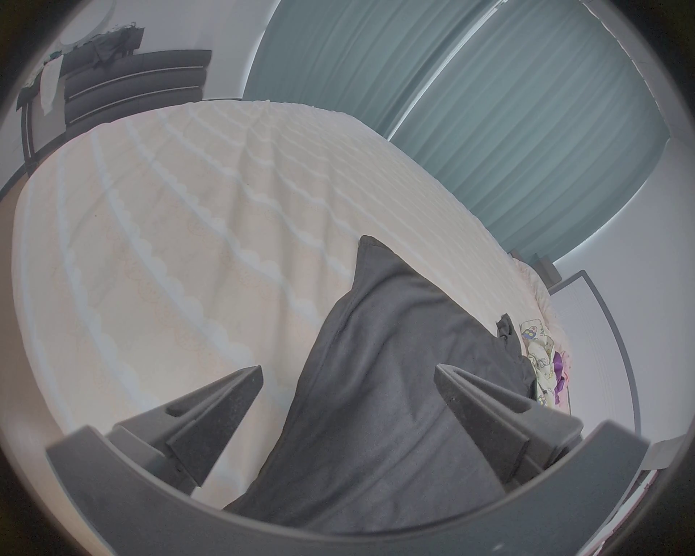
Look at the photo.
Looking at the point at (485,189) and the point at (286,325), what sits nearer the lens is the point at (286,325).
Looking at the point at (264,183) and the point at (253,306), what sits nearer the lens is the point at (253,306).
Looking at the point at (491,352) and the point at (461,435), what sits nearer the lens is the point at (461,435).
